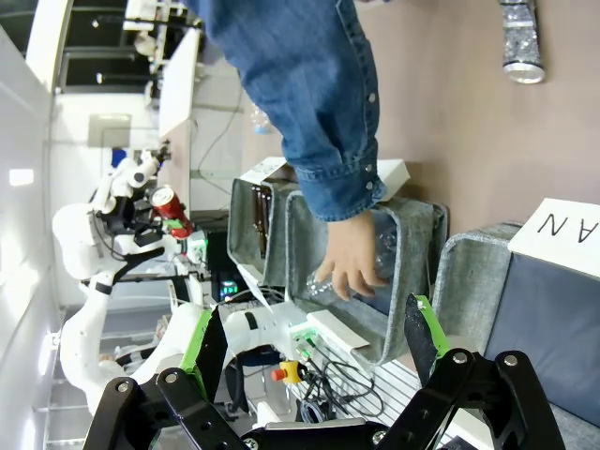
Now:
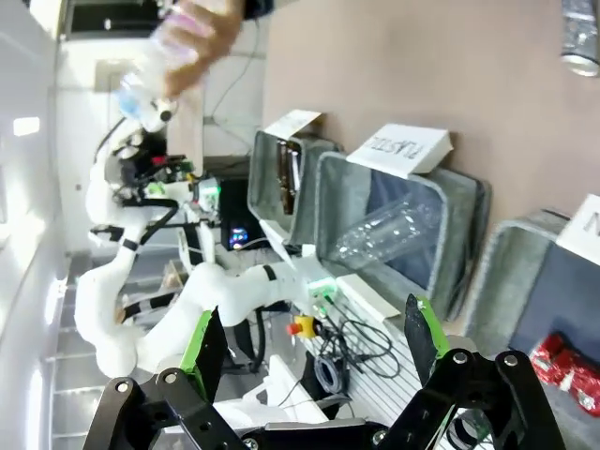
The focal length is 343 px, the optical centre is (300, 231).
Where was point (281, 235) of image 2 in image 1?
[256, 278]
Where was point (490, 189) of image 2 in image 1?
[449, 213]
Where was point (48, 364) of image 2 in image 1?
[41, 414]
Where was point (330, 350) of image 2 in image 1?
[315, 393]
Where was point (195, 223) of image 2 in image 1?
[184, 276]
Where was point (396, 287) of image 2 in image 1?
[367, 320]
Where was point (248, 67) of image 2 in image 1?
[232, 121]
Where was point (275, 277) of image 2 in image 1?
[256, 325]
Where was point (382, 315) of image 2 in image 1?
[351, 346]
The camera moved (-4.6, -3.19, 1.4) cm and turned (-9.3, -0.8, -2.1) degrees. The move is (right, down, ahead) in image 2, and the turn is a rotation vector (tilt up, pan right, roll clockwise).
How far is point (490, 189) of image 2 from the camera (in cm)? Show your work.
Match in image 1: (449, 213)
Lens distortion: too large to triangulate
Depth by eye ≈ 41.0 cm
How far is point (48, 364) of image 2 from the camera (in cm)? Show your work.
Match in image 1: (41, 414)
Lens distortion: too large to triangulate
Depth by eye ≈ 264.3 cm
